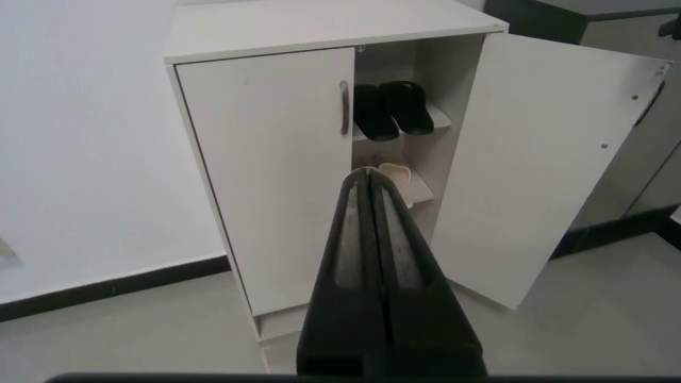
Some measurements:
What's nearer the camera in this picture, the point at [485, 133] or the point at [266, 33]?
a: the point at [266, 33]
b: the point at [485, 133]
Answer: a
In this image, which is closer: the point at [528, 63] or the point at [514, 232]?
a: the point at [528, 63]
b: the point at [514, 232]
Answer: a
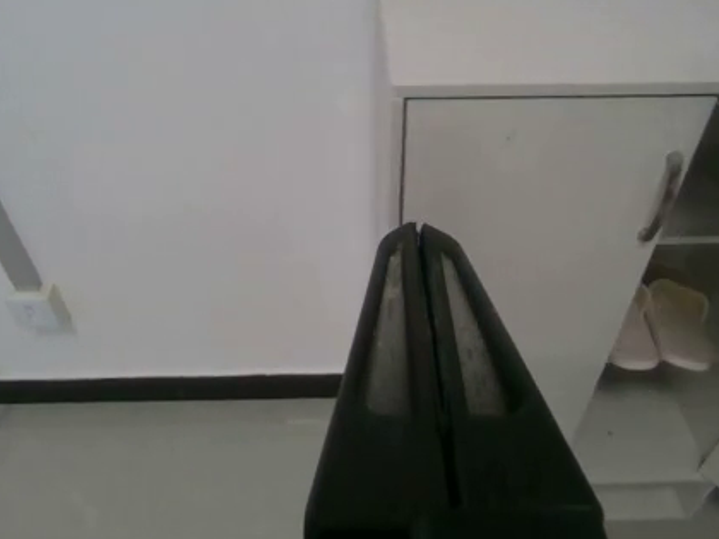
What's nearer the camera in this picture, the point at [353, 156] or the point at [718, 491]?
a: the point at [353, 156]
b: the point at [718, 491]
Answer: a
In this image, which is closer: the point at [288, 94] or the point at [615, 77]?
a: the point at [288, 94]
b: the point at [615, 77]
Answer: b
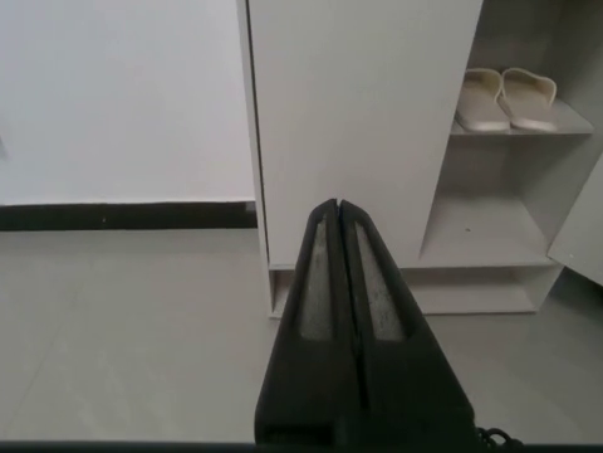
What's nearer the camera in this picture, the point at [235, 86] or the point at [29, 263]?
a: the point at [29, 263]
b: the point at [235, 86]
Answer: b
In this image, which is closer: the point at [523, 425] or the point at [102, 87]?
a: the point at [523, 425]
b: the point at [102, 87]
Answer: a
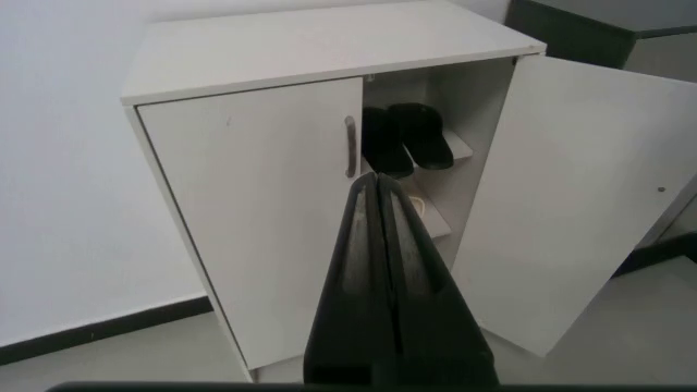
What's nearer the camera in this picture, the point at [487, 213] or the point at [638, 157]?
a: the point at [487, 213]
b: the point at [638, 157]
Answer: b
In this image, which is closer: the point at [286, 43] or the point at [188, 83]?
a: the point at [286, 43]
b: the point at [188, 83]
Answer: b
